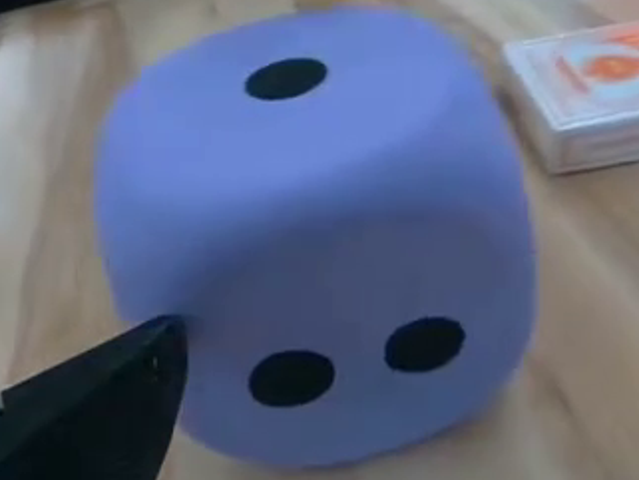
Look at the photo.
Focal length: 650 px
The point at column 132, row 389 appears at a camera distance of 9 centimeters.
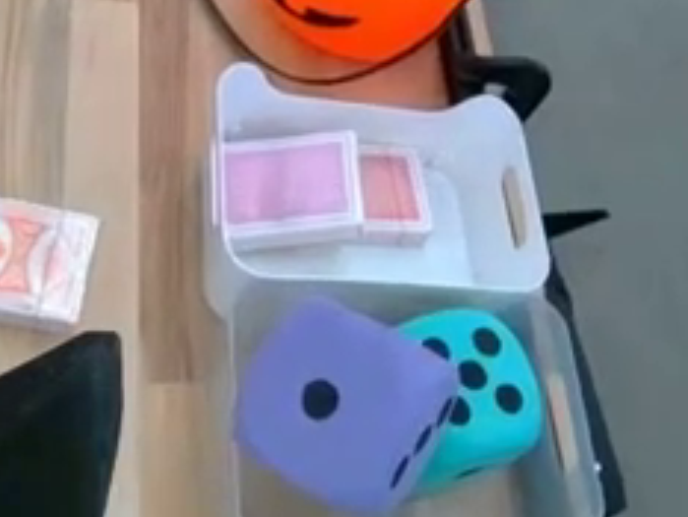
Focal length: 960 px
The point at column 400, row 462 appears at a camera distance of 42 centimeters.
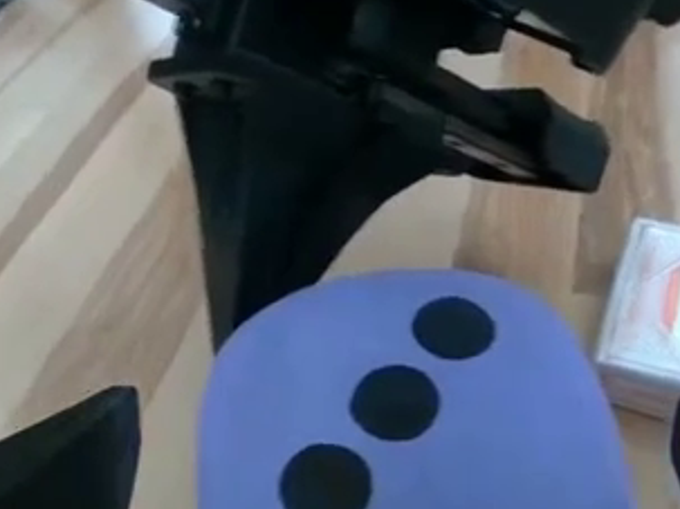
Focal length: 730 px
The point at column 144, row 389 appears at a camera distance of 25 centimeters.
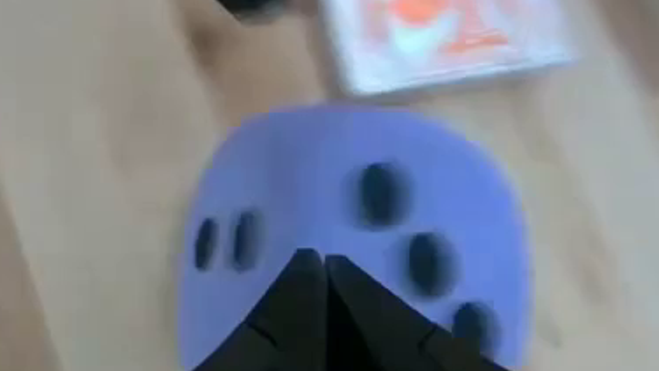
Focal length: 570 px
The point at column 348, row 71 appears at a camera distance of 22 centimeters.
